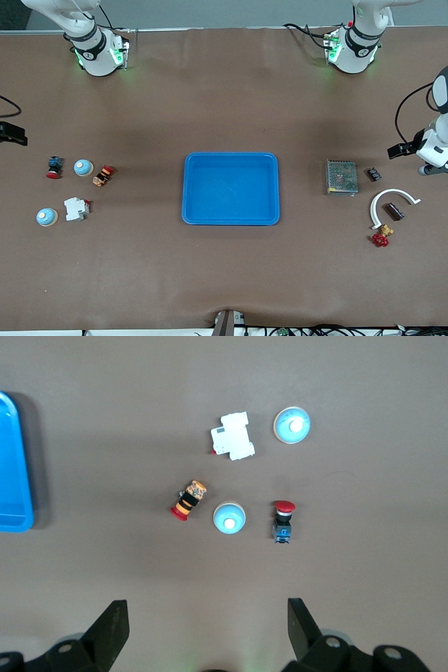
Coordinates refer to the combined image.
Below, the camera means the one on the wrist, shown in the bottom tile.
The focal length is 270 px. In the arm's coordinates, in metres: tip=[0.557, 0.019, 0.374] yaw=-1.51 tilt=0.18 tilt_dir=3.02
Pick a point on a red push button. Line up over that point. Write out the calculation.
Red push button: pixel (283, 520)
Going straight down, the gripper lands at: (224, 479)
Offset right in the image ≈ 0.113 m
Offset up in the image ≈ -0.076 m
Image right, in the arm's axes = (cos(yaw), sin(yaw)) = (cos(-1.51), sin(-1.51)) = (0.061, -0.998)
Image up, in the arm's axes = (-sin(yaw), cos(yaw)) = (0.998, 0.061)
Move = offset right × image right + offset up × image up = 0.113 × (0.061, -0.998) + (-0.076) × (0.998, 0.061) = (-0.069, -0.117) m
Target = tip + move = (0.557, 0.019) + (-0.069, -0.117) = (0.488, -0.098) m
Distance to move = √((-0.069)² + (-0.117)²) = 0.136 m
Lined up to begin with (within 0.02 m)? 0.136 ≥ 0.02, so no
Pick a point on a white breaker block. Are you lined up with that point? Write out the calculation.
White breaker block: pixel (232, 436)
Going straight down, the gripper lands at: (224, 479)
Offset right in the image ≈ 0.016 m
Offset up in the image ≈ 0.081 m
Image right, in the arm's axes = (cos(yaw), sin(yaw)) = (cos(-1.51), sin(-1.51)) = (0.061, -0.998)
Image up, in the arm's axes = (-sin(yaw), cos(yaw)) = (0.998, 0.061)
Move = offset right × image right + offset up × image up = 0.016 × (0.061, -0.998) + 0.081 × (0.998, 0.061) = (0.082, -0.011) m
Target = tip + move = (0.557, 0.019) + (0.082, -0.011) = (0.639, 0.008) m
Distance to move = √(0.082² + (-0.011)²) = 0.083 m
Lined up (within 0.02 m)? 0.083 ≥ 0.02, so no
